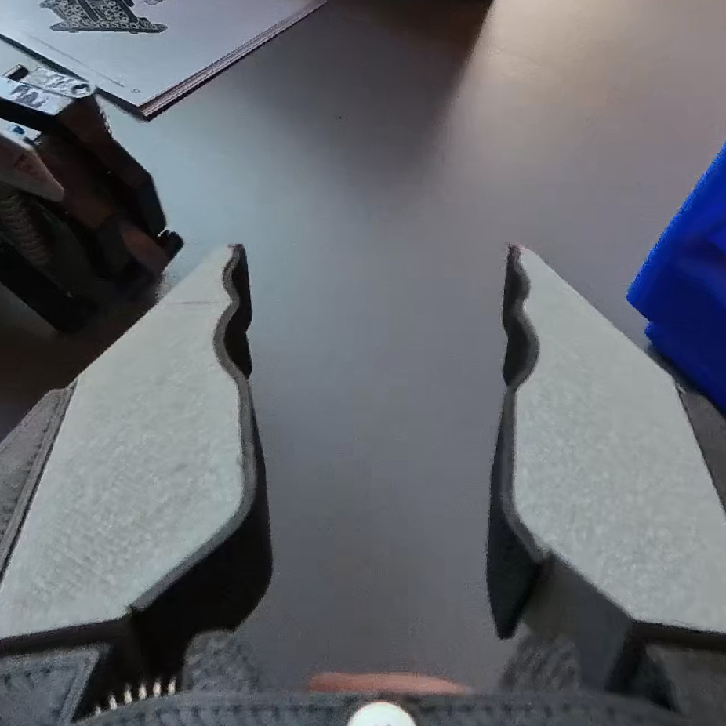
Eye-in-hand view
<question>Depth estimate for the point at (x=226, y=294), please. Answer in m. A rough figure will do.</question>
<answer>The point at (x=226, y=294) sits about 0.11 m away.</answer>
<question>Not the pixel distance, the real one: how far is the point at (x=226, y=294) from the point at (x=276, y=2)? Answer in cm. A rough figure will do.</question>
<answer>26 cm or so.</answer>
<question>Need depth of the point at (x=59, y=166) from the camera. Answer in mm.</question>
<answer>157 mm.</answer>
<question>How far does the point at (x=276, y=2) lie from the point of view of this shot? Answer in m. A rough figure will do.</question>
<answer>I'd estimate 0.30 m.</answer>
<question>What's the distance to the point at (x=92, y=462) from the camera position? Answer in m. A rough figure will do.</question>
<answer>Depth: 0.08 m.</answer>
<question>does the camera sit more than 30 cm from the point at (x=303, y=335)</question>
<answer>nope</answer>
